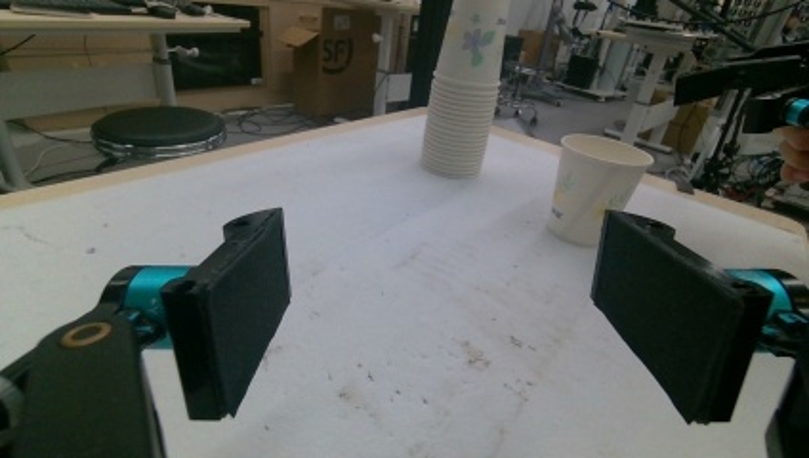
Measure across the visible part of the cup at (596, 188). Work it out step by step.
Actual span ≈ 9.8 cm
Edges: (583, 244), (610, 137)
Apparent span = √((610 - 583)² + (244 - 137)²) = 110 px
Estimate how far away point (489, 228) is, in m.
0.371
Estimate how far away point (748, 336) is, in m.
0.062
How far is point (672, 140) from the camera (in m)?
2.995
